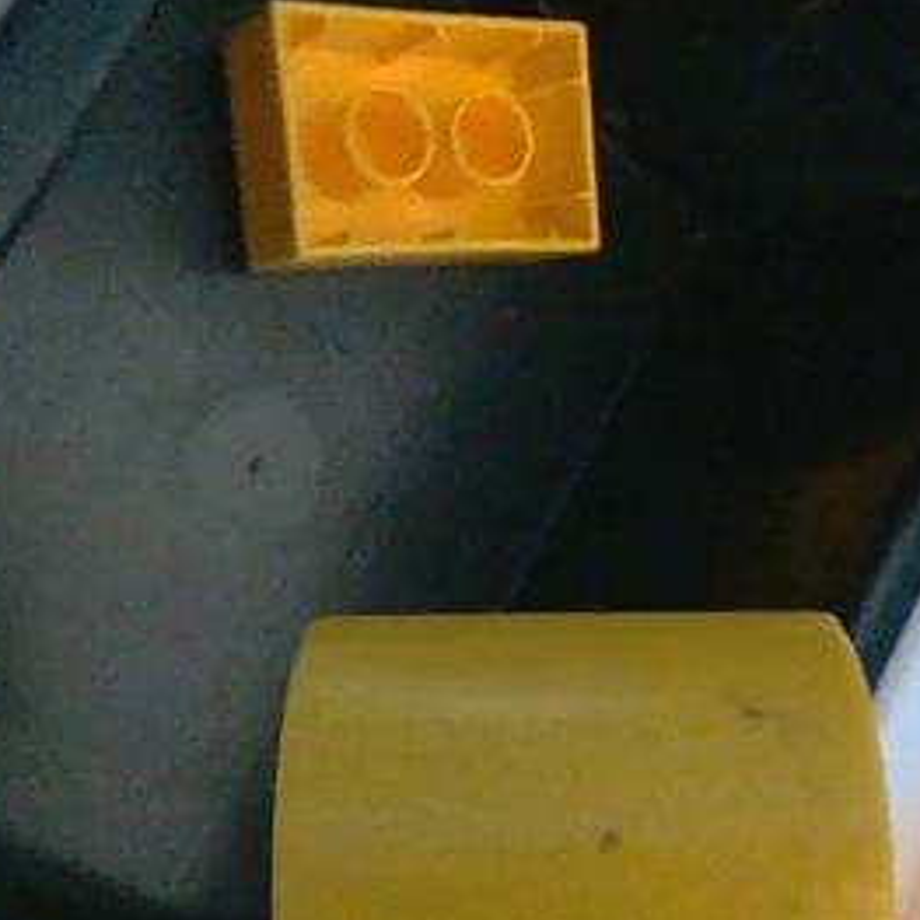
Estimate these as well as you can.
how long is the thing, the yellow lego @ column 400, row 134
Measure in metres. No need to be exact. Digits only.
0.05
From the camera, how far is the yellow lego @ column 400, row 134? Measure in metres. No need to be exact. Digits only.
0.19
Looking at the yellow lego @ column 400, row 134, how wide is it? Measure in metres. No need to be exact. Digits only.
0.03
